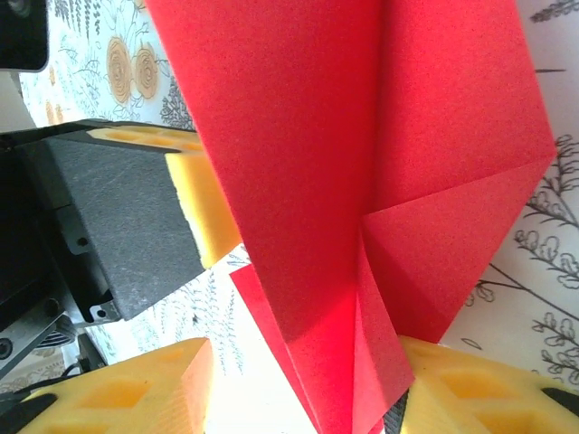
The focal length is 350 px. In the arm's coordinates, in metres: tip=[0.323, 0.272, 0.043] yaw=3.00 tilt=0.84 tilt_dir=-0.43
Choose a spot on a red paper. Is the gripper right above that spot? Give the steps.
Red paper: pixel (389, 119)
Spot straight below the gripper: (366, 310)
Error right in the image ≈ 0.013 m
Error up in the image ≈ 0.058 m
Image right, in the arm's axes = (cos(yaw), sin(yaw)) = (cos(3.00), sin(3.00)) = (-0.990, 0.141)
Image up, in the arm's axes = (-sin(yaw), cos(yaw)) = (-0.141, -0.990)
Move = error right × image right + error up × image up = 0.013 × (-0.990, 0.141) + 0.058 × (-0.141, -0.990) = (-0.021, -0.056) m
New position = tip + move = (0.323, 0.272) + (-0.021, -0.056) = (0.302, 0.216) m
Length of the move = √((-0.021)² + (-0.056)²) = 0.060 m
Lined up (within 0.02 m)? 0.060 ≥ 0.02, so no
